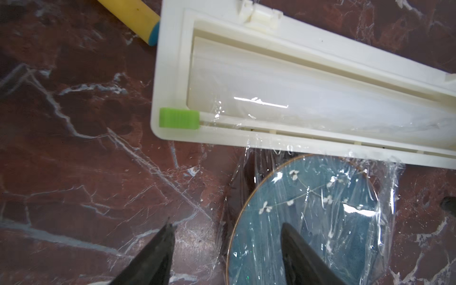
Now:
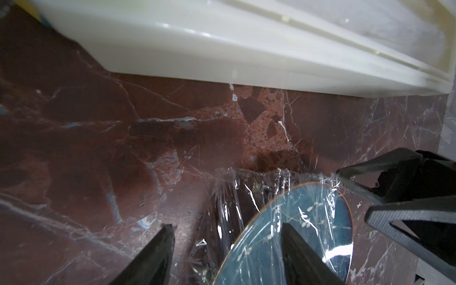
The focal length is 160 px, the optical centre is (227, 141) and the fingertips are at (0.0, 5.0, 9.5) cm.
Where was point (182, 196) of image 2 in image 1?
[217, 156]
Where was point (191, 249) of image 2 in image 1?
[223, 200]
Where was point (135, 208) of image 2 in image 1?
[186, 159]
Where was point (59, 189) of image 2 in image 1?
[146, 139]
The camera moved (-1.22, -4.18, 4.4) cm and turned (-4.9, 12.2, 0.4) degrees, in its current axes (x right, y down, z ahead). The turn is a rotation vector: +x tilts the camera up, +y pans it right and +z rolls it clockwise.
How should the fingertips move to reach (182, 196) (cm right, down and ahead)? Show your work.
In image 1: (217, 156)
Lens distortion: small
With the camera's turn undone = (217, 156) rotated by (4.9, -12.2, -0.4) degrees = (182, 143)
Parallax in y = 143 - 196 = -53 px
Pixels from centre = 143 - 141 = 2 px
Depth = (focal length * move down - pixels from centre * move ahead) / parallax = (160 * (-4.18) - 2 * 4.4) / (-53) = (-668.8 - 8.8) / (-53) = -677.6 / (-53) = 12.8 cm
Right of the camera: about -3.6 cm
Down from the camera: about 4.1 cm
Offset = (right, down, depth) - fingertips = (-3.6, 4.1, 12.8) - (0.0, 5.0, 9.5) = (-3.6, -0.9, 3.3) cm
Between the fingers? no
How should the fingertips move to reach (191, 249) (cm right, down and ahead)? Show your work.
In image 1: (223, 200)
Lens distortion: small
With the camera's turn undone = (223, 200) rotated by (4.9, -12.2, -0.4) degrees = (189, 186)
Parallax in y = 186 - 249 = -63 px
Pixels from centre = 186 - 141 = 45 px
Depth = (focal length * move down - pixels from centre * move ahead) / parallax = (160 * (-4.18) - 45 * 4.4) / (-63) = (-668.8 - 198) / (-63) = -866.8 / (-63) = 13.8 cm
Right of the camera: about -3.1 cm
Down from the camera: about 8.7 cm
Offset = (right, down, depth) - fingertips = (-3.1, 8.7, 13.8) - (0.0, 5.0, 9.5) = (-3.1, 3.7, 4.3) cm
Between the fingers? no
